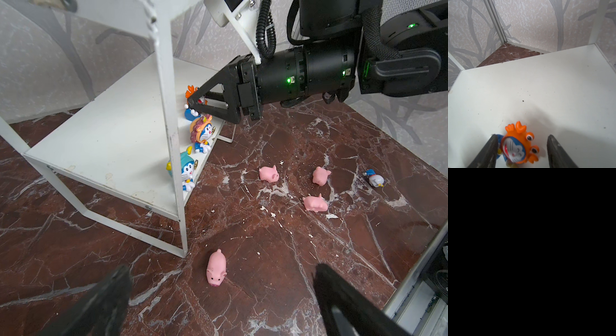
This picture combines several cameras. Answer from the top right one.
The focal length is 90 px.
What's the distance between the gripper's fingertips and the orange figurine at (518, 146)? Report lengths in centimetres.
1.1cm
